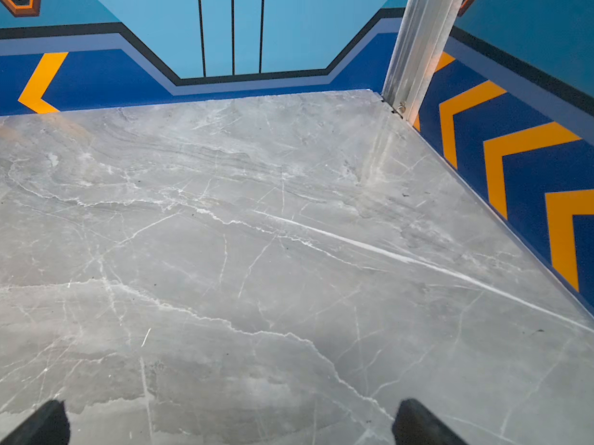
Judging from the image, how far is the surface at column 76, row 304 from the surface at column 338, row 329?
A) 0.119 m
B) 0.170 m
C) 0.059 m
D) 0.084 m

B) 0.170 m

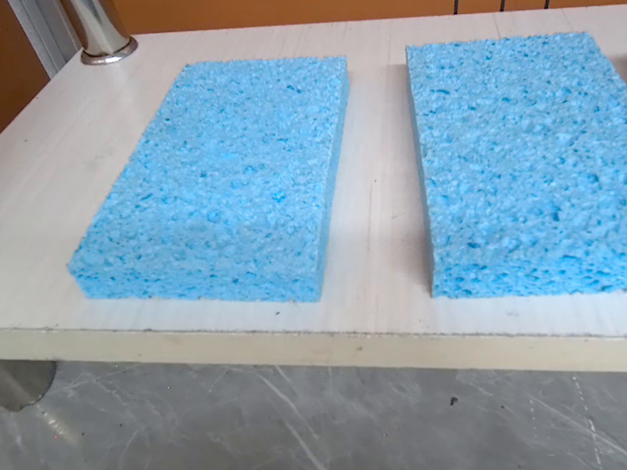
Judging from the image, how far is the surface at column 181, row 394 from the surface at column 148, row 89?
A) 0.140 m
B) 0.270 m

A) 0.140 m

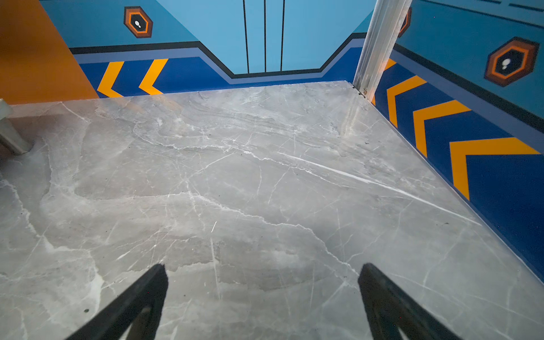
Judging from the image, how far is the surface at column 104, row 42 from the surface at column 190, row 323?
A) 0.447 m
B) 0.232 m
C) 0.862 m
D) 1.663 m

A) 0.447 m

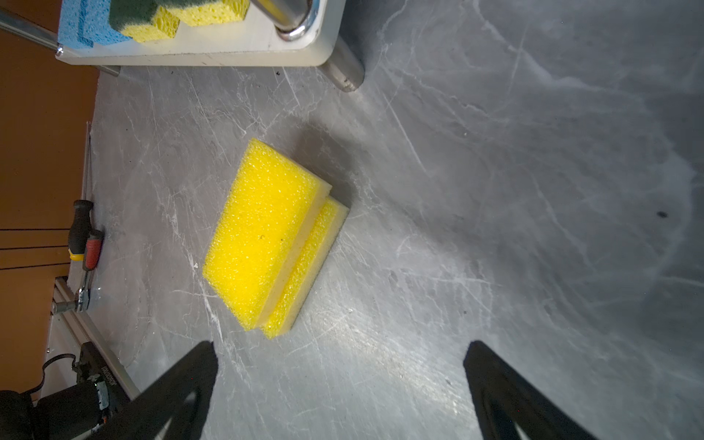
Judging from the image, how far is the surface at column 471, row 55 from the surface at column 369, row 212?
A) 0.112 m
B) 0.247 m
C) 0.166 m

A) 0.112 m

